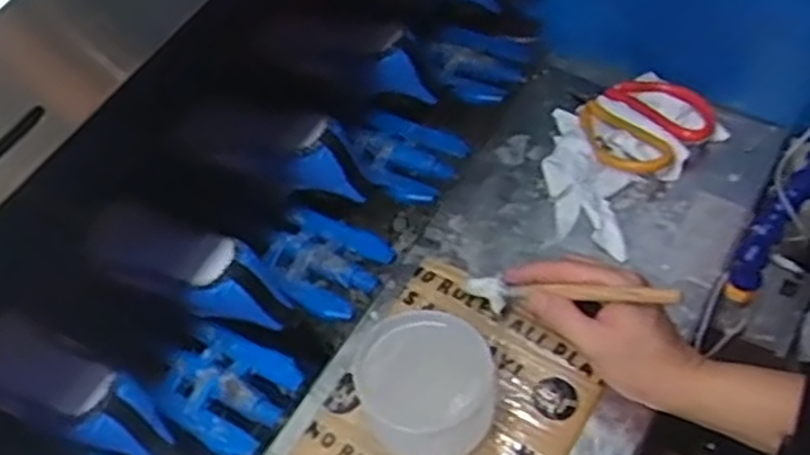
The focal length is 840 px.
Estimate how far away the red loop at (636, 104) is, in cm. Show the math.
Edges: (618, 83), (710, 137)
Physical span across the view ≈ 9.8 cm
Apparent span = √((710 − 618)² + (137 − 83)²) = 107 px
Distance from the camera = focal length × physical span / apparent span = 840 × 9.8 / 107 = 76.9 cm
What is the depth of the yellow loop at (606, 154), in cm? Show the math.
Edges: (579, 113), (670, 165)
Physical span across the view ≈ 9.4 cm
Apparent span = √((670 − 579)² + (165 − 113)²) = 105 px
Distance from the camera = focal length × physical span / apparent span = 840 × 9.4 / 105 = 75.2 cm
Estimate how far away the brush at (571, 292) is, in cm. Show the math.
Edges: (470, 294), (682, 296)
Physical span across the view ≈ 15.3 cm
Apparent span = √((682 − 470)² + (296 − 294)²) = 212 px
Distance from the camera = focal length × physical span / apparent span = 840 × 15.3 / 212 = 60.6 cm
